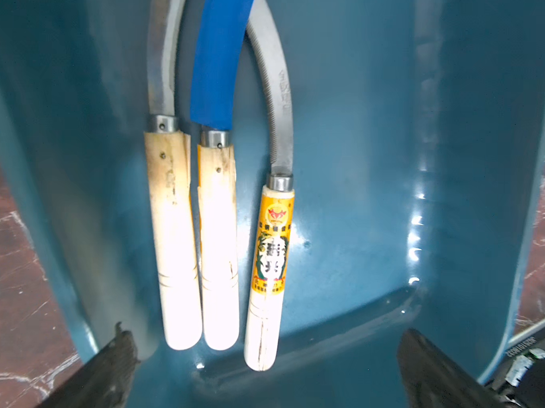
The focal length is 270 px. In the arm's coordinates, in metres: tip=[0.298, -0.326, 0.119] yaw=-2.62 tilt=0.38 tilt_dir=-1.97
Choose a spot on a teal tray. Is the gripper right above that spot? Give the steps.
Teal tray: at (362, 150)
Spot straight below the gripper: (230, 248)
Offset right in the picture: about 0.103 m
Offset up in the picture: about 0.051 m
Picture right, in the arm's axes = (cos(yaw), sin(yaw)) = (cos(-2.62), sin(-2.62)) = (-0.867, -0.498)
Picture up, in the arm's axes = (-sin(yaw), cos(yaw)) = (0.498, -0.867)
Move = offset right * picture right + offset up * picture up = 0.103 * (-0.867, -0.498) + 0.051 * (0.498, -0.867) = (-0.064, -0.096) m
New position = tip + move = (0.298, -0.326) + (-0.064, -0.096) = (0.234, -0.422) m
Length of the move = sqrt((-0.064)^2 + (-0.096)^2) = 0.115 m
Lined up (within 0.02 m)? 0.115 >= 0.02, so no
